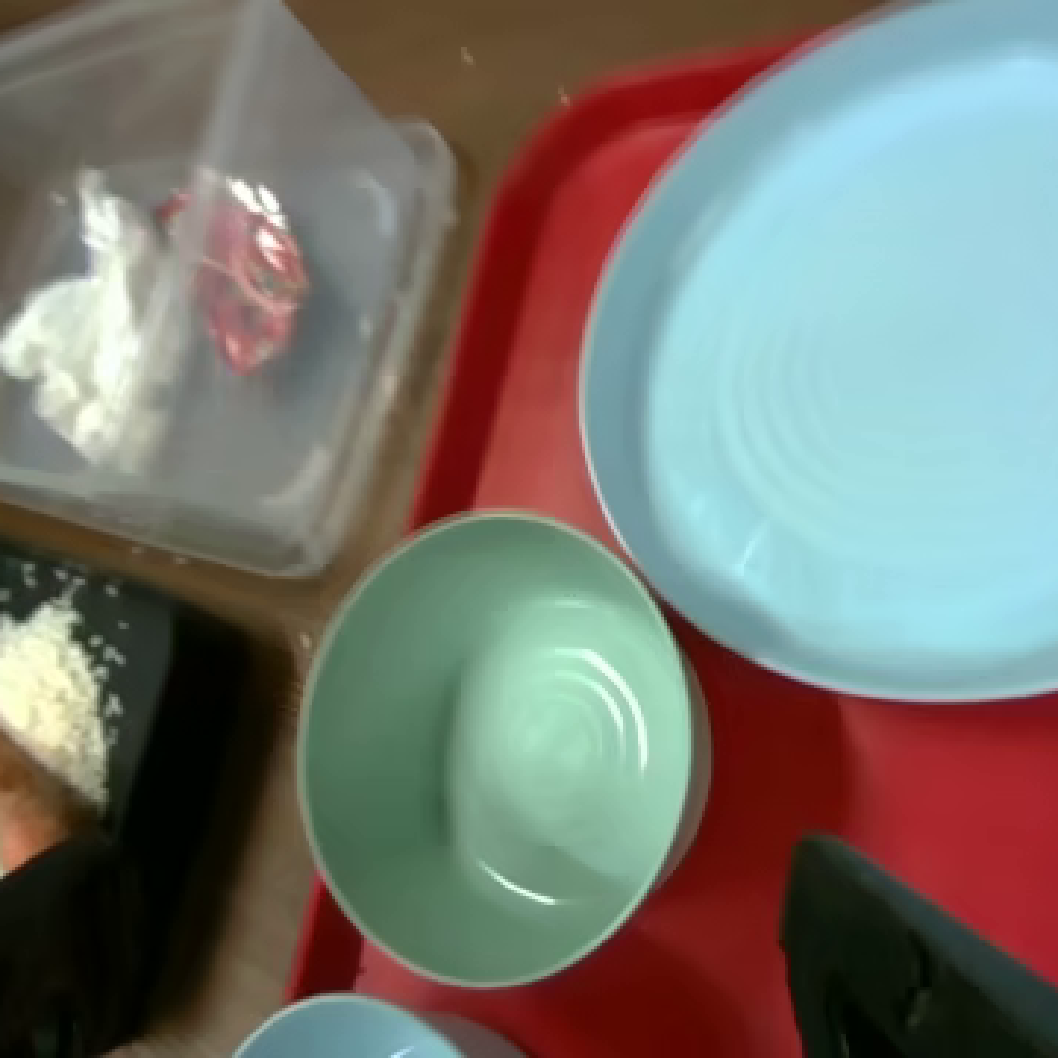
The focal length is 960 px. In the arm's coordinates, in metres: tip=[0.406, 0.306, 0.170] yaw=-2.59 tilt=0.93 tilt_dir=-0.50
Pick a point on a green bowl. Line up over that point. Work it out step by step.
Green bowl: pixel (506, 747)
Where the gripper would land: (844, 872)
Offset right in the picture ≈ -0.093 m
Offset up in the picture ≈ 0.034 m
Picture right, in the arm's axes = (cos(yaw), sin(yaw)) = (cos(-2.59), sin(-2.59)) = (-0.852, -0.524)
Picture up, in the arm's axes = (-sin(yaw), cos(yaw)) = (0.524, -0.852)
Move = offset right × picture right + offset up × picture up = -0.093 × (-0.852, -0.524) + 0.034 × (0.524, -0.852) = (0.097, 0.020) m
Target = tip + move = (0.406, 0.306) + (0.097, 0.020) = (0.503, 0.326) m
Distance to move = √(0.097² + 0.020²) = 0.099 m
Lined up to begin with (within 0.02 m)? 0.099 ≥ 0.02, so no
